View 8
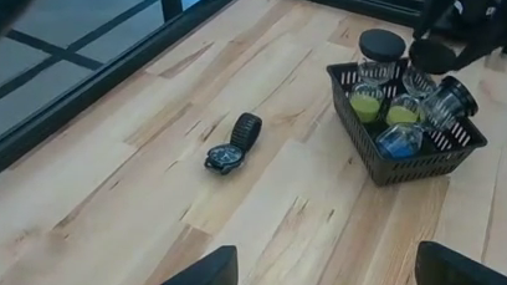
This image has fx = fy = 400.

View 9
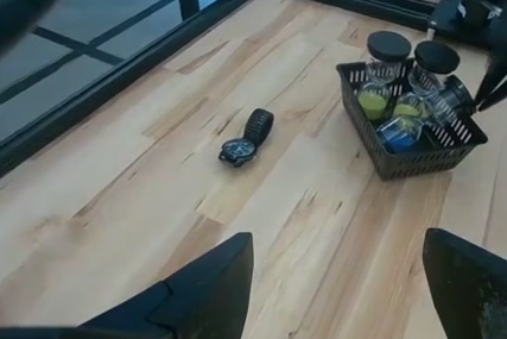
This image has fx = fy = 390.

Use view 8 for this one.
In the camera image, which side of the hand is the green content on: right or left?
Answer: right
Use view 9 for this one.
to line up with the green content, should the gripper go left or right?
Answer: right
